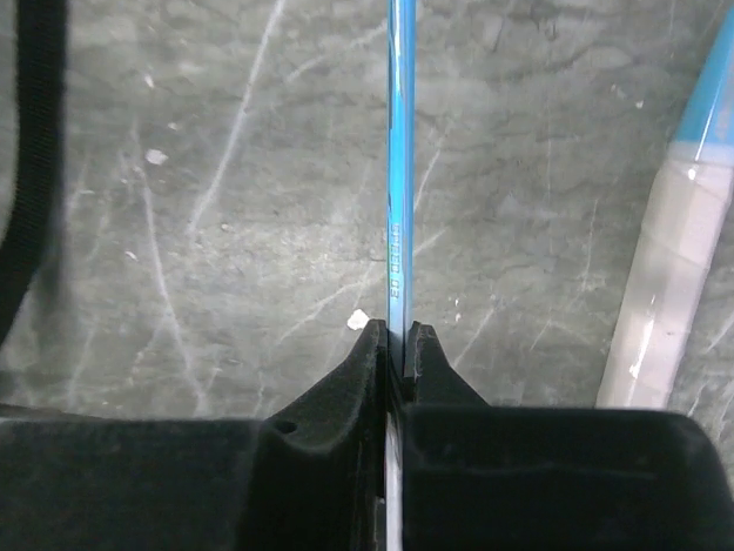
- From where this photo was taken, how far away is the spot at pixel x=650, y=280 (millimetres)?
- approximately 177 millimetres
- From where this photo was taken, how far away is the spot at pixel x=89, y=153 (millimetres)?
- approximately 221 millimetres
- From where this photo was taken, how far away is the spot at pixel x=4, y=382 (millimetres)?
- approximately 274 millimetres
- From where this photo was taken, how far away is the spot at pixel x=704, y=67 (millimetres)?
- approximately 158 millimetres
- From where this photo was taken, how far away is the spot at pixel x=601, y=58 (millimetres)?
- approximately 173 millimetres
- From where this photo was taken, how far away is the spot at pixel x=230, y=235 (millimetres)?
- approximately 223 millimetres
